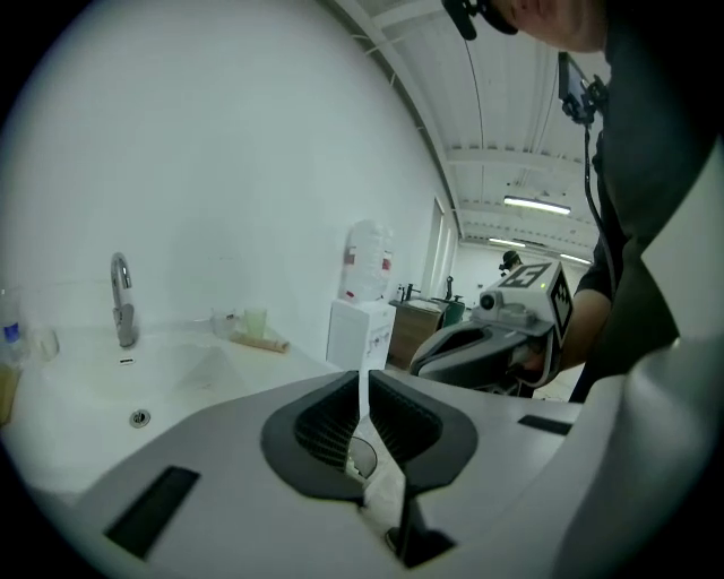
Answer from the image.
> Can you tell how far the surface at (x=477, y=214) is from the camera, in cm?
347 centimetres
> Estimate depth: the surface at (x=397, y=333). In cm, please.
163 centimetres
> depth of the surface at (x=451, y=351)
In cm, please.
13 centimetres
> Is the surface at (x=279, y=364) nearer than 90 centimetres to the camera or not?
yep
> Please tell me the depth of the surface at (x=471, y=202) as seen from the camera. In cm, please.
333 centimetres
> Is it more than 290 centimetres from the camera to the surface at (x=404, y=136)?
nope
